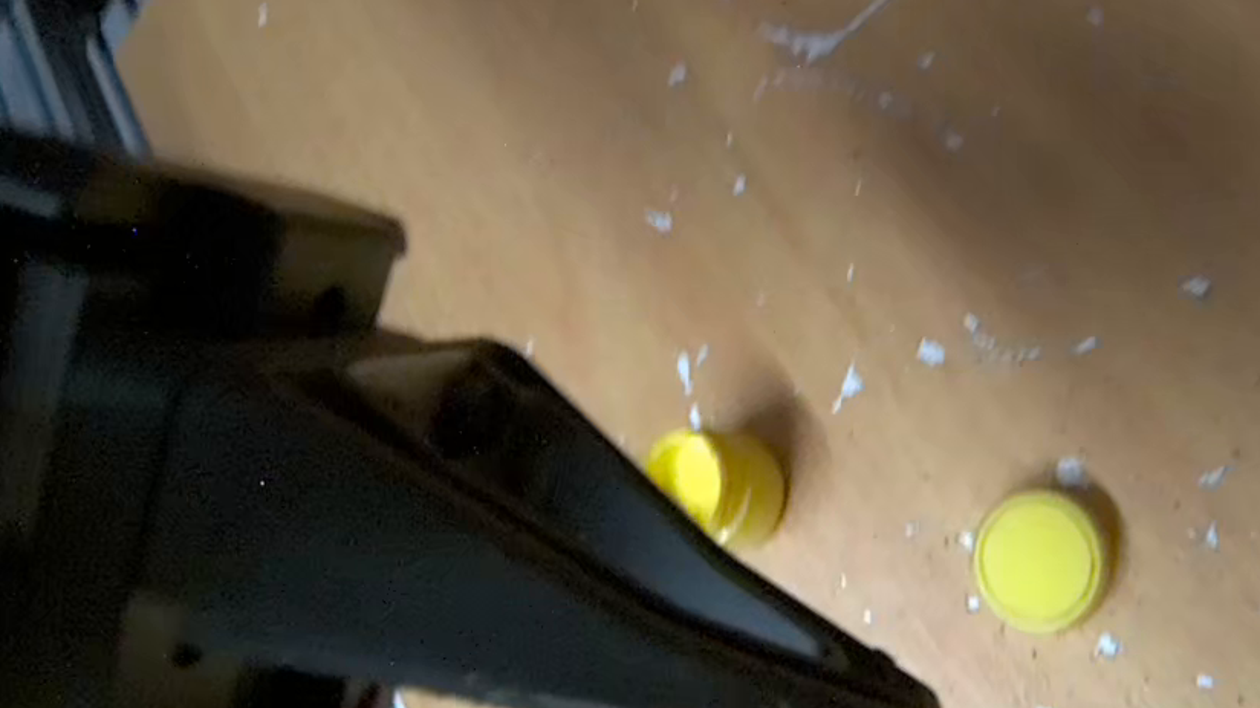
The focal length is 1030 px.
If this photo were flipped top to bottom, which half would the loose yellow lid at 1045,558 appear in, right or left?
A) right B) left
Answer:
A) right
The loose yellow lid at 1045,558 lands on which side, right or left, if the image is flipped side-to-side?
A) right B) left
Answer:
B) left
